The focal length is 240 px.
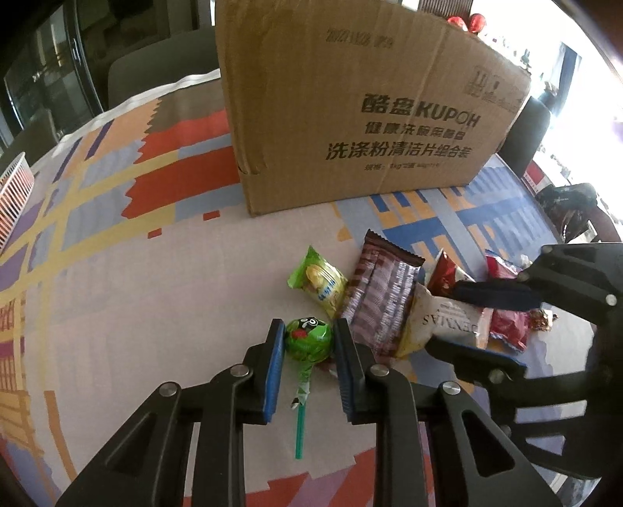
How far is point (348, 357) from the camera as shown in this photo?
0.287 feet

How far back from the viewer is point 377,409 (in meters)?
0.065

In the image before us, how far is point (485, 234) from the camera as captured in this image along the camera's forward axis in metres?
0.182

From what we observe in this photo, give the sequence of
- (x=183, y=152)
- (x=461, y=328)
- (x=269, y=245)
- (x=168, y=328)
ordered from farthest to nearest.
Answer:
(x=183, y=152) > (x=269, y=245) > (x=168, y=328) > (x=461, y=328)

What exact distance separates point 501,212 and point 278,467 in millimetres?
310

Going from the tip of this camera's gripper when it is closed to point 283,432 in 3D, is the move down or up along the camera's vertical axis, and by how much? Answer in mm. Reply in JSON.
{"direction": "down", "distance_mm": 57}

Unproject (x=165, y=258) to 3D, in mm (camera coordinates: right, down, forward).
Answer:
(-103, -5, 152)

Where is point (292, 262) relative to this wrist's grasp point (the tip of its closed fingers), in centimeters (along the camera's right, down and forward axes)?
(-1.0, -3.7, 2.6)

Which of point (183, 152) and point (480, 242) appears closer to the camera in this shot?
point (480, 242)

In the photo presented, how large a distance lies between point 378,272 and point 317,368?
69 mm

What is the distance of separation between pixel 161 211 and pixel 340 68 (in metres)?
0.171

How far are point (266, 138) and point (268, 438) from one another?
161 mm

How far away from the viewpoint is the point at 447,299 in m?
0.120

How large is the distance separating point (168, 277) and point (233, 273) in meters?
0.049

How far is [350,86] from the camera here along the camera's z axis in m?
0.091

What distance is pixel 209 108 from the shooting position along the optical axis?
0.258 m

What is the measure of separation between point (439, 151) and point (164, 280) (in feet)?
0.731

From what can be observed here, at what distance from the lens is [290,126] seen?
0.350 feet

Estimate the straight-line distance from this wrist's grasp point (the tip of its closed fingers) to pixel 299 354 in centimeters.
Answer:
2.2

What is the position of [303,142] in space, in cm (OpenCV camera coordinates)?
(-0.3, -6.7, 11.9)

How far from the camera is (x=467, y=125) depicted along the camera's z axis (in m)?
0.125

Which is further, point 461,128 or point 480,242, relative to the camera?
point 480,242

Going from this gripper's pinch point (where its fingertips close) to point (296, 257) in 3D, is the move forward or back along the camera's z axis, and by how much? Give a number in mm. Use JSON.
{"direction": "forward", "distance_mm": 28}

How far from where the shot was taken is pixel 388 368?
7.8 centimetres

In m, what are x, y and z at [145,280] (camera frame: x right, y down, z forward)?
(-0.117, 0.011, 0.143)

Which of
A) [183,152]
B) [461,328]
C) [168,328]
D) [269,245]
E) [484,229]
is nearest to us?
[461,328]

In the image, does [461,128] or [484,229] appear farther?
[484,229]
